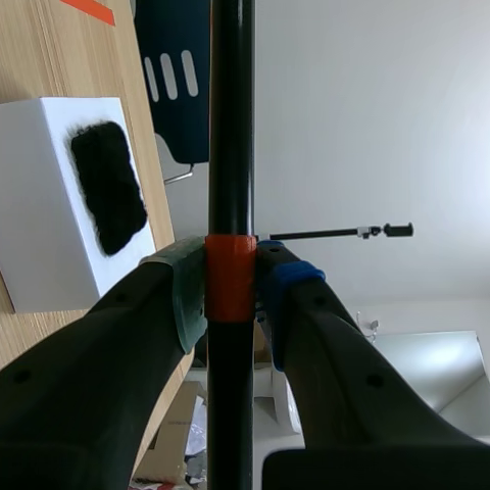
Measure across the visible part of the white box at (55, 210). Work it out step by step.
Physical span ≈ 15.1 cm
Opposite edges: (29, 100), (79, 308)
Span in the image = √((79 − 29)² + (308 − 100)²) = 214 px
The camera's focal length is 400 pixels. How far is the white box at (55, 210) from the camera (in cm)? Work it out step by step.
Depth = focal length × physical span / span in the image = 400 × 15.1 / 214 = 28.2 cm
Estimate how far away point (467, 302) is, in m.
2.663
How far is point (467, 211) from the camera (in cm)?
198.8
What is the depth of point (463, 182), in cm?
183.6
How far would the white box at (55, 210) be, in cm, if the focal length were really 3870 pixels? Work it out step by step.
Depth = focal length × physical span / span in the image = 3870 × 15.1 / 214 = 273.1 cm
